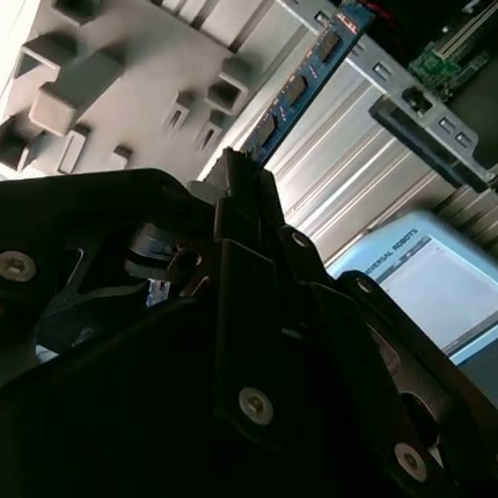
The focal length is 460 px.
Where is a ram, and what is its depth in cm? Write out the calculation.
Location: (305, 74)
Opposite edges: (254, 159), (362, 4)
Span in the image = sqrt((362 - 254)^2 + (159 - 4)^2) = 189 px
Real span ≈ 6.0 cm
Depth = focal length * real span / span in the image = 460 * 6.0 / 189 = 14.6 cm
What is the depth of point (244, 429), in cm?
6.3
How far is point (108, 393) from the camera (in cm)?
6.5
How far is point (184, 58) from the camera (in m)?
0.424
